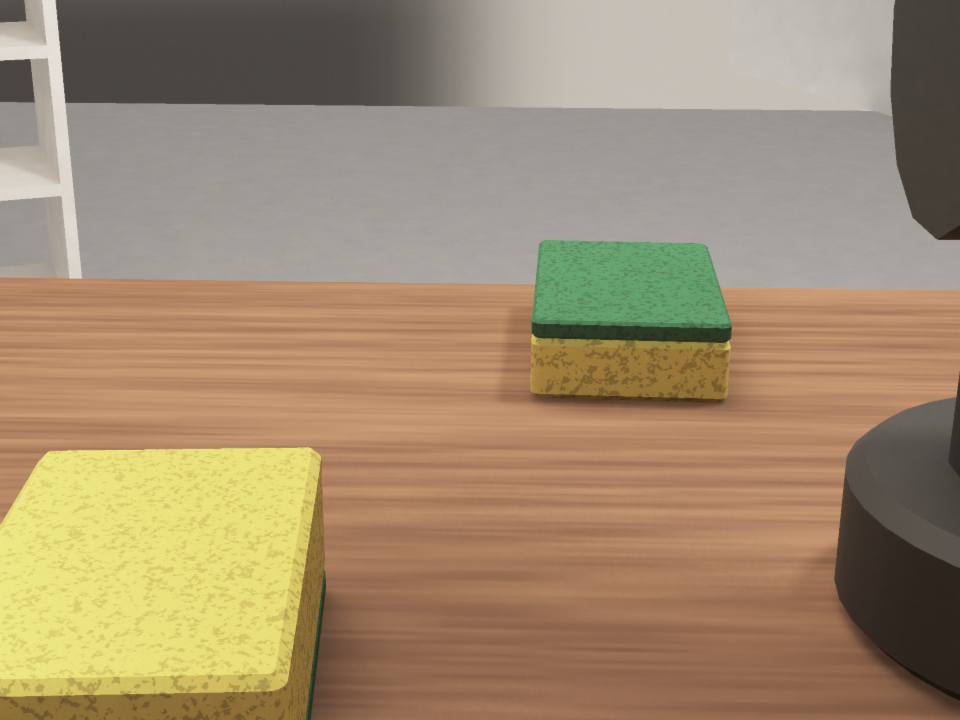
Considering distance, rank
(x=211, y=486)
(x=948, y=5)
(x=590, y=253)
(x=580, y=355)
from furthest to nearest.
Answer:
(x=590, y=253)
(x=580, y=355)
(x=211, y=486)
(x=948, y=5)

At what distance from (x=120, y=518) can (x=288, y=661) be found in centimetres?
6.4

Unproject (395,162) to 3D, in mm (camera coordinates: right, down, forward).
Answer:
(-233, -544, 3932)

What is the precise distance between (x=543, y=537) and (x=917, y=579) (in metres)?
0.10

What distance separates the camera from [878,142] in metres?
4.22

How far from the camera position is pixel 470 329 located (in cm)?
50.5

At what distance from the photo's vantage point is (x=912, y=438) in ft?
1.07

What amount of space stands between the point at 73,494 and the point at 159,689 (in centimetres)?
7.6

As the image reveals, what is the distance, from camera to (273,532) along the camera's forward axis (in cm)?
27.9

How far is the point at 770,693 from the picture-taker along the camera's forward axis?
29.1 cm

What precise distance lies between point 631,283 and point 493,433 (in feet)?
0.28

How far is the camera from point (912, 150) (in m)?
0.30

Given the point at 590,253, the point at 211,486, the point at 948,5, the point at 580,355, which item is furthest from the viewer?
the point at 590,253

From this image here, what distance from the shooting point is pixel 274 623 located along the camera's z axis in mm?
247

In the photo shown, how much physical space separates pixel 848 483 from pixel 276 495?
4.89 inches

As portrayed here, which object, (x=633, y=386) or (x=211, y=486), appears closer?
(x=211, y=486)

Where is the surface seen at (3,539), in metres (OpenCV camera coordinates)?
(-0.092, 0.035, 0.276)

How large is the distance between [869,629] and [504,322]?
9.18 inches

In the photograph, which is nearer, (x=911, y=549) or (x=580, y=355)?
(x=911, y=549)

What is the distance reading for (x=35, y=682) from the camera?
23.0cm

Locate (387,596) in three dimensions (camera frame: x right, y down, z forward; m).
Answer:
(-0.021, 0.054, 0.328)

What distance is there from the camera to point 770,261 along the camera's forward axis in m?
3.03
